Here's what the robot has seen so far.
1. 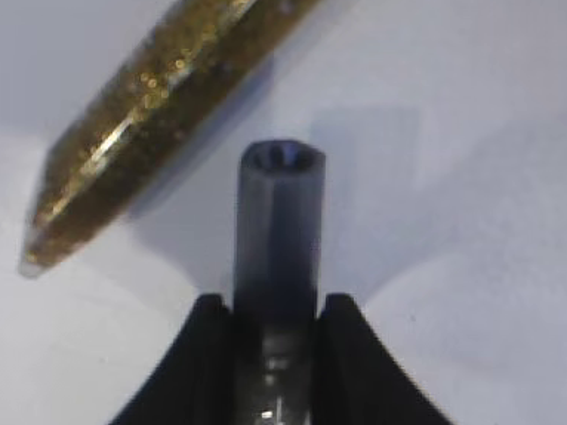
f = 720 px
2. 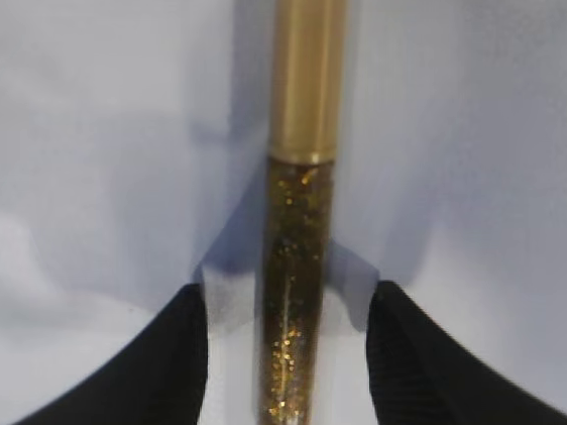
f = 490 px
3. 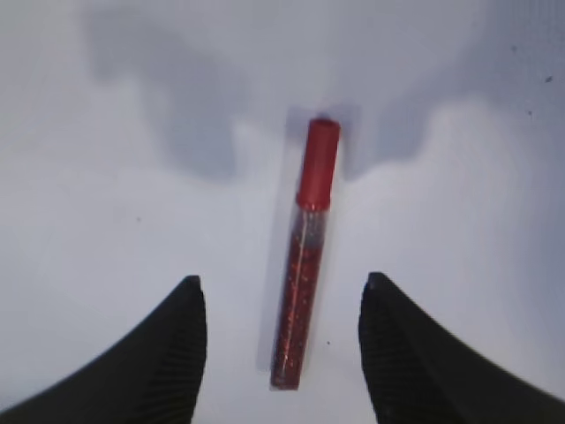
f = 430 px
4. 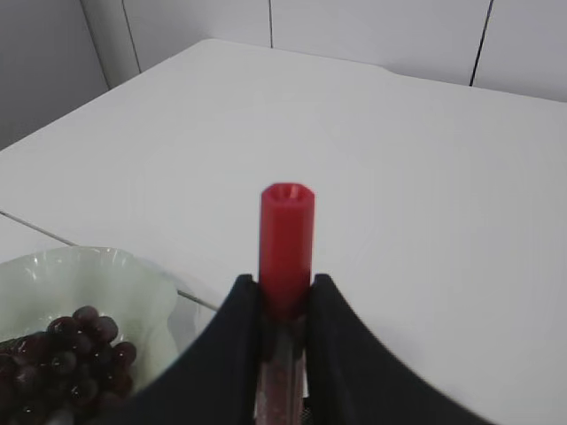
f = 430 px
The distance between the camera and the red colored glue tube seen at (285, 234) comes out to 3.8 in.
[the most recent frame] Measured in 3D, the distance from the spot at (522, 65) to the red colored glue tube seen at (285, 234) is 29.2 in.
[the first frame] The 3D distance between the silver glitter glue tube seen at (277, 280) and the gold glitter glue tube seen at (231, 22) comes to 1.5 in.
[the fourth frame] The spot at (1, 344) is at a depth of 12.1 in.
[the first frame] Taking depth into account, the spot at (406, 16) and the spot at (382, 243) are 1.5 in apart.
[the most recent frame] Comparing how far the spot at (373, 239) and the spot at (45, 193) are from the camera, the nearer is the spot at (373, 239).
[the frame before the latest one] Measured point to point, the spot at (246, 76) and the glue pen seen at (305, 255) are 2.9 in apart.
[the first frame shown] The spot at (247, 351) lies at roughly 4.3 in from the camera.
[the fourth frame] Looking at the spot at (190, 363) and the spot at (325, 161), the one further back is the spot at (325, 161).
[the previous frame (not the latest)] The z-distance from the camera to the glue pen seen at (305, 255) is 6.9 in.
